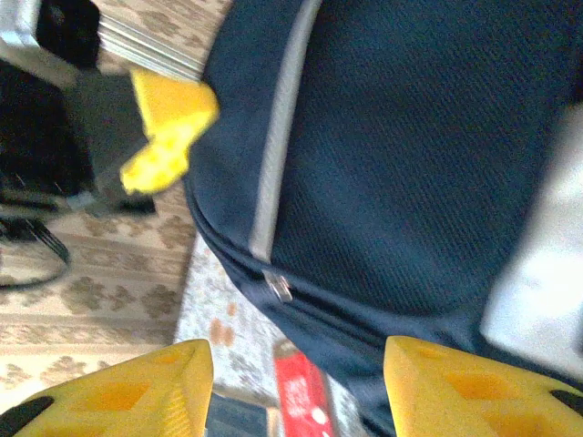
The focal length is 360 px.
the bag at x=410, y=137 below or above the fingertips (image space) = above
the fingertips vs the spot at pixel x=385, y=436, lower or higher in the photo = higher
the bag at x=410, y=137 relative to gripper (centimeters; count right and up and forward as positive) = 4.4, 4.2, 6.7
